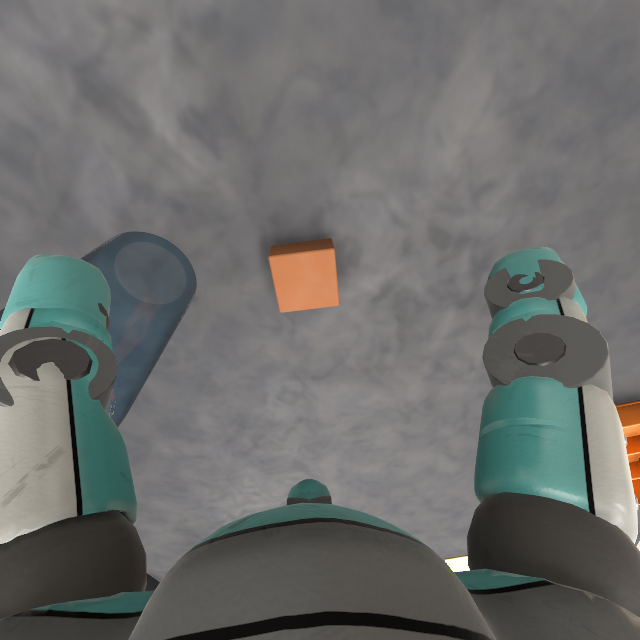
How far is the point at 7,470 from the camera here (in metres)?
0.049

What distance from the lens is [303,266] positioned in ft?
0.799

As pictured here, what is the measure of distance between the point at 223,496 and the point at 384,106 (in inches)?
19.13

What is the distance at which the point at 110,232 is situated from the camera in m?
0.247

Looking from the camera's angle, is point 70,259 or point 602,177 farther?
point 602,177

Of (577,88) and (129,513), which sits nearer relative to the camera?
(129,513)

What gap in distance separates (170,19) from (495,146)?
22.0 centimetres

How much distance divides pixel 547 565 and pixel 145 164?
0.275 metres

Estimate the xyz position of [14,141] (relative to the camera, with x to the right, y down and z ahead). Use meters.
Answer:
(-0.201, -0.118, 0.212)

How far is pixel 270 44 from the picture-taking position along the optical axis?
0.193 meters

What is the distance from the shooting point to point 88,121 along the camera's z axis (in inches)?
8.21

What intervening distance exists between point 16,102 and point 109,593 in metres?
0.283

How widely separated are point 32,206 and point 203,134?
0.455 feet

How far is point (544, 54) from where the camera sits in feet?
0.663

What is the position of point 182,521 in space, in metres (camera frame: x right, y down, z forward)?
(-0.204, 0.299, 0.478)

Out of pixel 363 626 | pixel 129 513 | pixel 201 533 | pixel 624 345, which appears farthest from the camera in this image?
pixel 201 533

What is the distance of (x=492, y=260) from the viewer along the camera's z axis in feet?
0.906

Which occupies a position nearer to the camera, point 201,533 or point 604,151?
point 604,151

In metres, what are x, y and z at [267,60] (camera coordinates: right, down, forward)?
(-0.032, -0.158, 0.197)

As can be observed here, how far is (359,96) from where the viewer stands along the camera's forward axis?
0.209 metres

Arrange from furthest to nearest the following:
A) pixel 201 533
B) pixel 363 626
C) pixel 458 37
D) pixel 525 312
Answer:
pixel 201 533
pixel 458 37
pixel 525 312
pixel 363 626

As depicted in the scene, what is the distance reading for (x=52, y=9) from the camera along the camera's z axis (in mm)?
180

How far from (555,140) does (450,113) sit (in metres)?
0.081
